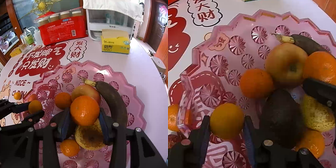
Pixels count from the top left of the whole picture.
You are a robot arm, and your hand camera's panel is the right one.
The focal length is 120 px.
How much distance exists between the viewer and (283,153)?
0.213 feet

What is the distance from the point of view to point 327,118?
125mm

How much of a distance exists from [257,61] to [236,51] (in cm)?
3.7

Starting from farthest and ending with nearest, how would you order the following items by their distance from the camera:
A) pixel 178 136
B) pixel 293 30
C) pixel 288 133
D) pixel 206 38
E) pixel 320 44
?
pixel 206 38 → pixel 293 30 → pixel 320 44 → pixel 178 136 → pixel 288 133

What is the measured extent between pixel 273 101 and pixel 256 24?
4.66 inches

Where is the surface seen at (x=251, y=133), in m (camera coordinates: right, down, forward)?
(0.000, 0.035, 0.084)

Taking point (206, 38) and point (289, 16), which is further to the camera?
point (206, 38)

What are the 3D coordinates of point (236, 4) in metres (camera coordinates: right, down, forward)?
(-0.032, -0.224, 0.290)

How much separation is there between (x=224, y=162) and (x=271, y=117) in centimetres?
9.4

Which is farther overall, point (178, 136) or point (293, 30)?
point (293, 30)

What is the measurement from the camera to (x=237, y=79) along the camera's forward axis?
173 millimetres

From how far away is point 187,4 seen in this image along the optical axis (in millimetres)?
286

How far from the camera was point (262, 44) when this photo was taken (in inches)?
7.49

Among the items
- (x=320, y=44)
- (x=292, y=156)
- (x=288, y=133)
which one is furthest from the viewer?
(x=320, y=44)

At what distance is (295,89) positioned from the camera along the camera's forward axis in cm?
19.3

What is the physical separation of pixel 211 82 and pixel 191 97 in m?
0.035

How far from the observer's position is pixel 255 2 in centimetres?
29.9

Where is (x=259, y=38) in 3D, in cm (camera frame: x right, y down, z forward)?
(1.4, -7.2, 18.6)

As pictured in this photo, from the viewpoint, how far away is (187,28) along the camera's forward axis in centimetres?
23.9

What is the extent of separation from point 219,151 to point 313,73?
154mm

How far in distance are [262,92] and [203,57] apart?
0.269ft

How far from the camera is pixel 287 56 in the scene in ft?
0.481

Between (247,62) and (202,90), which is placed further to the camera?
(247,62)
